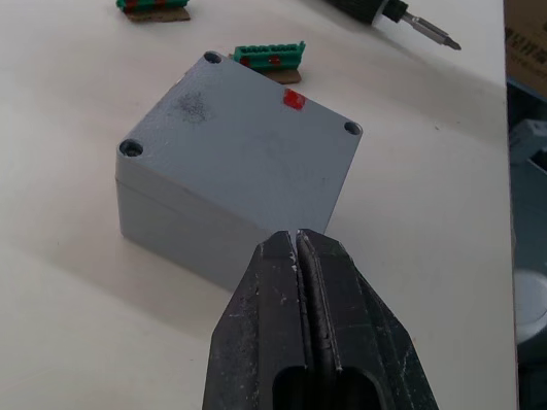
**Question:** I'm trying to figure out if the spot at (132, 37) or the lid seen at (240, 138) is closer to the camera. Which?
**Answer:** The lid seen at (240, 138).

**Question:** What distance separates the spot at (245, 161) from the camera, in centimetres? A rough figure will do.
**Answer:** 15 centimetres.

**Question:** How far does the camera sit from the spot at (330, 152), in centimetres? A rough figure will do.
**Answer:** 17 centimetres.

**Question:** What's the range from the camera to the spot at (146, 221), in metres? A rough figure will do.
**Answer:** 0.16 metres.

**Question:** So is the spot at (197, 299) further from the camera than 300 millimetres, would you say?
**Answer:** No.

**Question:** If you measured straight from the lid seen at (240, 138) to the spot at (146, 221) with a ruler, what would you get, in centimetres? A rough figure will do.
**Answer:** 5 centimetres.

